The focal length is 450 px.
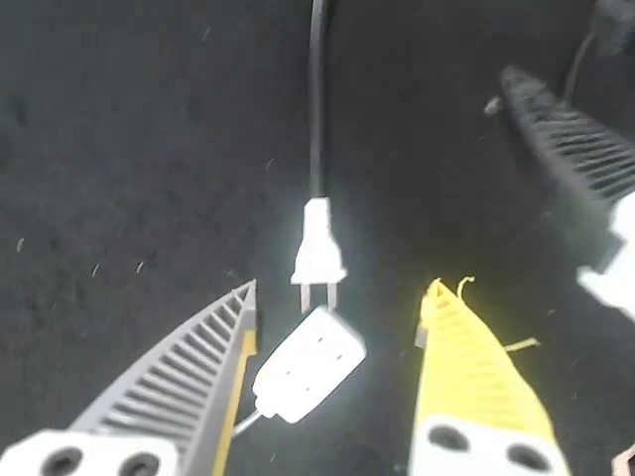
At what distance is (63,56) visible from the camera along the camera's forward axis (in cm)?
22.7

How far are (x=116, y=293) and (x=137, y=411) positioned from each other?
0.534ft

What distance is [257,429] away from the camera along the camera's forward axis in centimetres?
22.9

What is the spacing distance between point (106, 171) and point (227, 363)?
0.166 m

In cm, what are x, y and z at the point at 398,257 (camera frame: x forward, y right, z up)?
(22.1, 4.5, -1.3)

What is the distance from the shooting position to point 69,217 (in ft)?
0.751

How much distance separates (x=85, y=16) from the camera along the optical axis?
22.6 centimetres

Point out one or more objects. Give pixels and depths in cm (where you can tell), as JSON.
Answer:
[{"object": "socket", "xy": [308, 362]}, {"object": "tabletop", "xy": [119, 149], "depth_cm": 22.7}]

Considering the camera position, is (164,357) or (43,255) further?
(43,255)

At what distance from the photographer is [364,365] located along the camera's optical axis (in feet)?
0.735

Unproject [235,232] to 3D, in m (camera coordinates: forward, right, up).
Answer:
(0.225, -0.035, -0.001)

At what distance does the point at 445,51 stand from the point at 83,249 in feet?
0.666

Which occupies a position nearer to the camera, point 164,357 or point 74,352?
point 164,357

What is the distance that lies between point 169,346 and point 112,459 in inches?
1.16

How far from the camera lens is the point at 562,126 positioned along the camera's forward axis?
0.138 metres

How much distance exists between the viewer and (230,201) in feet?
0.737

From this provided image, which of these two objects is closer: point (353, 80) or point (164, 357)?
point (164, 357)

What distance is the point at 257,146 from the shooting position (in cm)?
22.3
